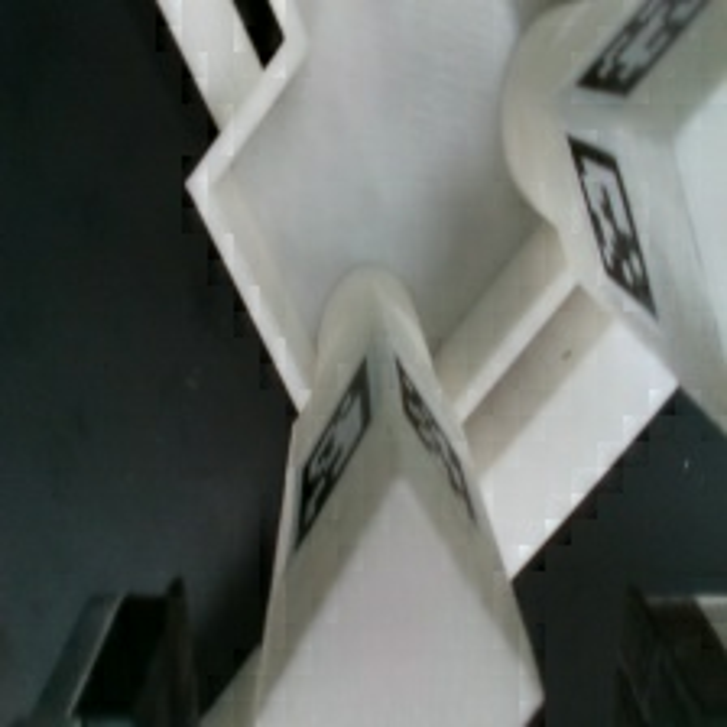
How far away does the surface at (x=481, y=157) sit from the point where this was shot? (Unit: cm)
15.3 cm.
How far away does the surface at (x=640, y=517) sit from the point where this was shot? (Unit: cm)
18.0 cm.
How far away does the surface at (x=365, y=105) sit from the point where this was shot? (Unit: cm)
14.8 cm.
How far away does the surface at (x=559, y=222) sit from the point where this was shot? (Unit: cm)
12.9 cm.
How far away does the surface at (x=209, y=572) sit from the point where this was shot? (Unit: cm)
17.3 cm.
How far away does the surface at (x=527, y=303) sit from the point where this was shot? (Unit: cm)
13.9 cm.
